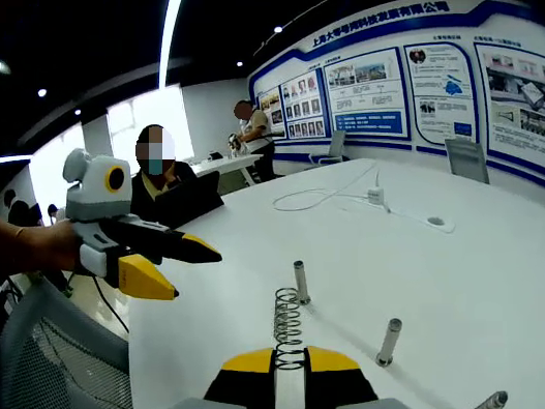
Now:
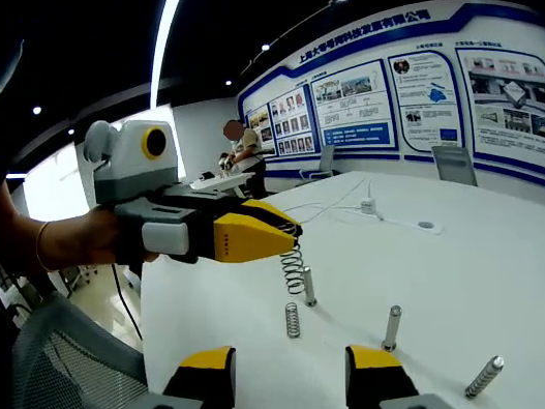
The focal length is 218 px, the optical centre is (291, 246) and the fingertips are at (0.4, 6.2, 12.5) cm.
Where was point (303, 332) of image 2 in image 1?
[292, 331]
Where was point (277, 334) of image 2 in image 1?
[264, 333]
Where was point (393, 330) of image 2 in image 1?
[390, 345]
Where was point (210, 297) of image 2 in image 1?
[201, 286]
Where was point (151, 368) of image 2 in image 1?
[134, 359]
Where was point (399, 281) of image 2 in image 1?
[402, 283]
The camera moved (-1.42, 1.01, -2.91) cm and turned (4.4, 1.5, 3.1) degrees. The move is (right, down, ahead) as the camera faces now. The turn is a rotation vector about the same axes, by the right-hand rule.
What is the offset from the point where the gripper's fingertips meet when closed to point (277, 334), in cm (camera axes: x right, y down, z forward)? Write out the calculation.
Match in image 1: (264, 333)
Lens distortion: small
With the camera's turn undone = (264, 333) rotated by (-4.4, -1.5, -3.1) degrees = (263, 355)
Shift in y = 355 - 334 = 21 px
Pixels from centre = 355 - 246 = 109 px
Depth = (focal length * move down - pixels from centre * move ahead) / shift = (218 * 1.01 - 109 * (-2.91)) / 21 = (220.18 - (-317.19)) / 21 = 537.37 / 21 = 25.6 cm
Right of the camera: about -1.7 cm
Down from the camera: about 11.1 cm
From the fingertips = (right, down, depth) - fingertips = (-1.7, 11.1, 25.6) - (0.4, 6.2, 12.5) = (-2.1, 4.9, 13.1) cm
Between the fingers? no
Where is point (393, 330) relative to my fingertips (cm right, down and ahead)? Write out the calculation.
Match in image 1: (390, 345)
Lens distortion: noticeable, but triangulation still works here
With the camera's turn undone = (390, 345) rotated by (-4.4, -1.5, -3.1) degrees = (393, 359)
Shift in y = 359 - 330 = 29 px
Pixels from centre = 359 - 246 = 113 px
Depth = (focal length * move down - pixels from centre * move ahead) / shift = (218 * 1.01 - 113 * (-2.91)) / 29 = (220.18 - (-328.83)) / 29 = 549.01 / 29 = 18.9 cm
Right of the camera: about 10.2 cm
Down from the camera: about 8.4 cm
From the fingertips = (right, down, depth) - fingertips = (10.2, 8.4, 18.9) - (0.4, 6.2, 12.5) = (9.8, 2.2, 6.4) cm
Between the fingers? no
